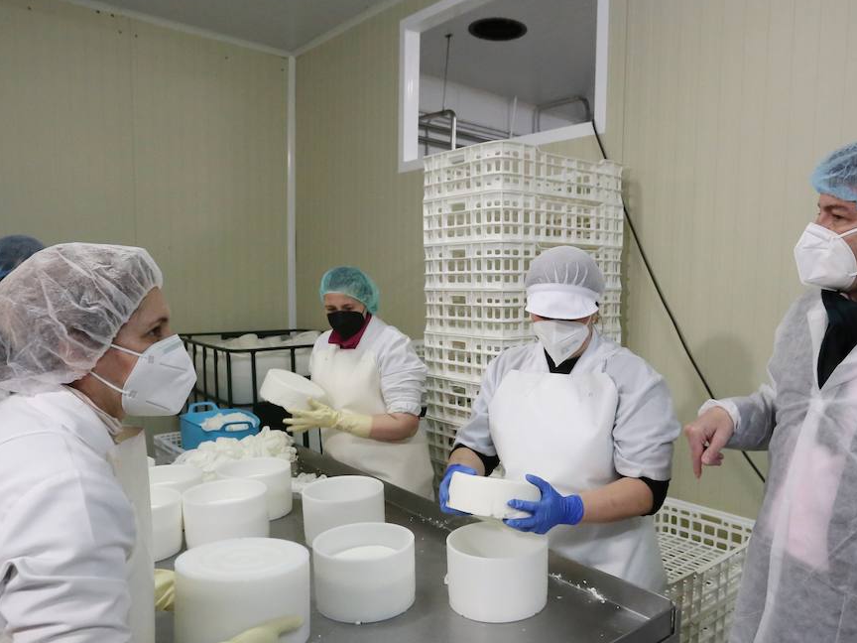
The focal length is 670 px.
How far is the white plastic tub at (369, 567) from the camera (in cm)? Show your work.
Edges: (312, 573), (415, 573)
Actual size ≈ 16.7 cm
Size in the image = 415 − 312 = 103 px
Distance = focal length × actual size / size in the image = 670 × 16.7 / 103 = 108.6 cm
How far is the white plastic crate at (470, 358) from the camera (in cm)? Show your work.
Edges: (424, 333), (532, 340)
Actual size ≈ 38.2 cm
Size in the image = √((532 − 424)² + (340 − 333)²) = 108 px
Distance = focal length × actual size / size in the image = 670 × 38.2 / 108 = 237.0 cm
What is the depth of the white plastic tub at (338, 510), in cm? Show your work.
Edges: (301, 510), (384, 510)
Actual size ≈ 17.1 cm
Size in the image = 384 − 301 = 83 px
Distance = focal length × actual size / size in the image = 670 × 17.1 / 83 = 138.0 cm
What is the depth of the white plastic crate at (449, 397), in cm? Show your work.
Edges: (428, 377), (481, 386)
Actual size ≈ 19.7 cm
Size in the image = √((481 − 428)² + (386 − 377)²) = 54 px
Distance = focal length × actual size / size in the image = 670 × 19.7 / 54 = 244.4 cm
